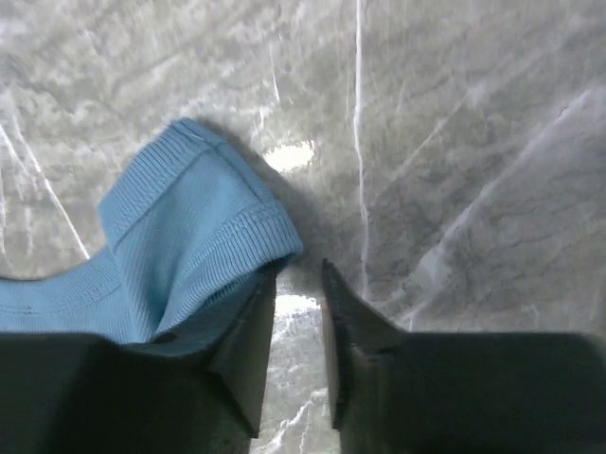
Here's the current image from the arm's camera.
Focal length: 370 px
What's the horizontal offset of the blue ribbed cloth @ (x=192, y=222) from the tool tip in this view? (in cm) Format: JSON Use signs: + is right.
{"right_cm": -4.1}

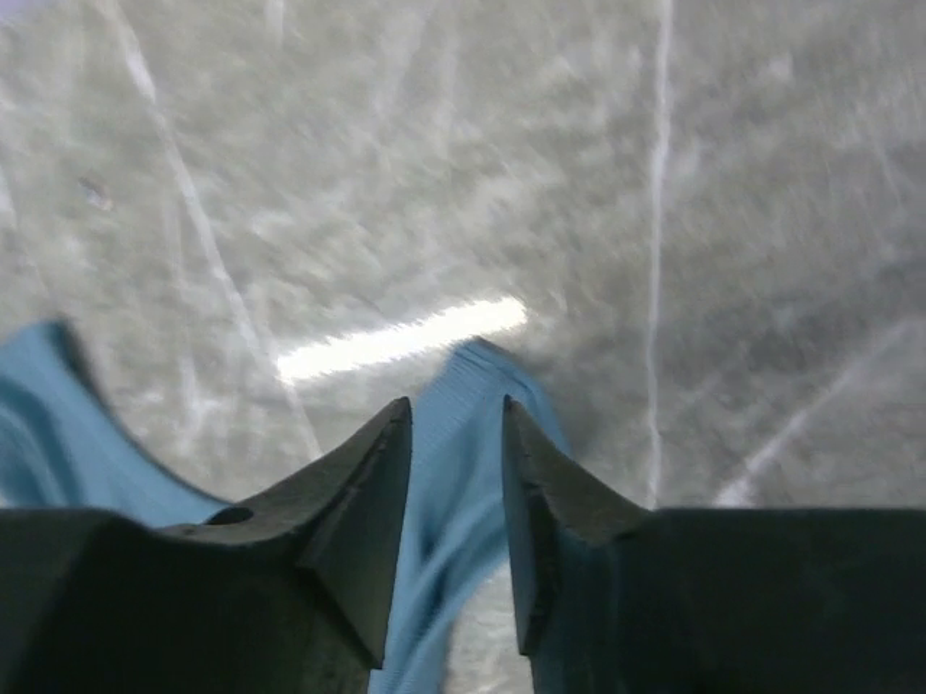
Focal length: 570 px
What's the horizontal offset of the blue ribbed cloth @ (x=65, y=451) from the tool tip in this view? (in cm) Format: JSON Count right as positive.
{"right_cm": -19.5}

